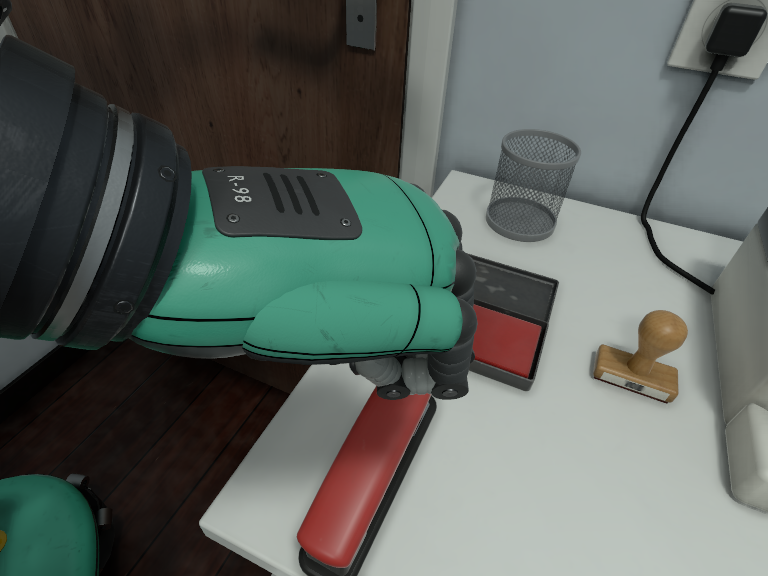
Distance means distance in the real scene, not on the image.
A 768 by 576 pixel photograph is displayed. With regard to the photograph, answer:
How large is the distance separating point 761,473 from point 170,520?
3.670 feet

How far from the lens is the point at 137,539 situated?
1020 mm

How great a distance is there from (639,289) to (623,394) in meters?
0.145

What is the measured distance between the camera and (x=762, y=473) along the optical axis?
0.298 m

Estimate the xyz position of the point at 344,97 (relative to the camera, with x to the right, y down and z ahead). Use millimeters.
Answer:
(-57, -273, 670)

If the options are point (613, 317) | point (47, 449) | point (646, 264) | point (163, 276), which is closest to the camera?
point (163, 276)

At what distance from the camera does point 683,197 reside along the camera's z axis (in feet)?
1.845

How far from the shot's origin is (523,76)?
0.554 m

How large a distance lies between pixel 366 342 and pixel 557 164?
1.338 feet

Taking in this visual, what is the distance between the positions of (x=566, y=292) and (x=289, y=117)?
501 millimetres

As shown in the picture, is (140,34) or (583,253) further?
(140,34)

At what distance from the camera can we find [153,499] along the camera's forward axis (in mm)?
1084

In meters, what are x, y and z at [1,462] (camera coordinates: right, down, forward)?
(-0.928, 0.423, 1.134)

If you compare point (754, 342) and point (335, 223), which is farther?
point (754, 342)

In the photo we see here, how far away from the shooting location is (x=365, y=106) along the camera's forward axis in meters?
0.665

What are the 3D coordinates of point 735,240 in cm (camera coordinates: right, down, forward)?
(41.4, -5.6, 55.1)

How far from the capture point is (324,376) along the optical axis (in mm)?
384

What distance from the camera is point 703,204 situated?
558 mm

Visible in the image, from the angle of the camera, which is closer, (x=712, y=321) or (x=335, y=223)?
(x=335, y=223)

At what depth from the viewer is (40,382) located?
1.276 m

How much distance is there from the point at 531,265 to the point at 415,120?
266mm

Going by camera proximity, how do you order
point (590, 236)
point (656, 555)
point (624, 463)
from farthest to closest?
point (590, 236), point (624, 463), point (656, 555)

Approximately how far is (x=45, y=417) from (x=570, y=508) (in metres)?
1.378
